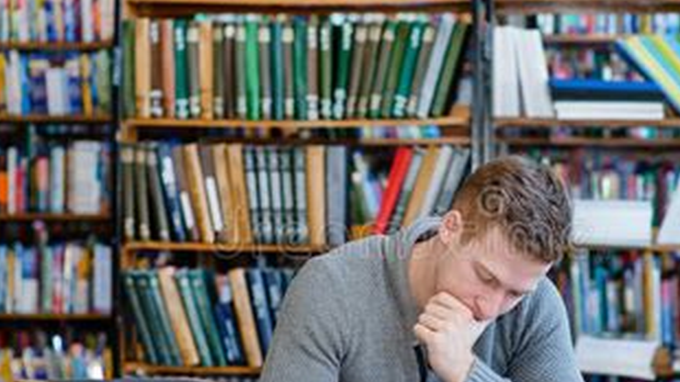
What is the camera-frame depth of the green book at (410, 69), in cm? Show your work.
Edges: (420, 20), (396, 117)
Physical span across the view ≈ 32.6 cm
Apparent span = √((420 - 396)² + (117 - 20)²) = 100 px
Focal length ≈ 1790 px
Depth = focal length · physical span / apparent span = 1790 · 32.6 / 100 = 583.5 cm
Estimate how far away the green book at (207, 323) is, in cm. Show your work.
Edges: (196, 269), (219, 365)
Physical span across the view ≈ 32.7 cm
Apparent span = √((219 - 196)² + (365 - 269)²) = 99 px
Depth = focal length · physical span / apparent span = 1790 · 32.7 / 99 = 591.2 cm
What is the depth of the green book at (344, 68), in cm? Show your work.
Edges: (347, 19), (337, 118)
Physical span across the view ≈ 32.3 cm
Apparent span = √((347 - 337)² + (118 - 19)²) = 100 px
Depth = focal length · physical span / apparent span = 1790 · 32.3 / 100 = 578.2 cm
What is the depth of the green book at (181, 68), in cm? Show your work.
Edges: (180, 19), (182, 118)
Physical span across the view ≈ 32.6 cm
Apparent span = √((182 - 180)² + (118 - 19)²) = 99 px
Depth = focal length · physical span / apparent span = 1790 · 32.6 / 99 = 589.4 cm
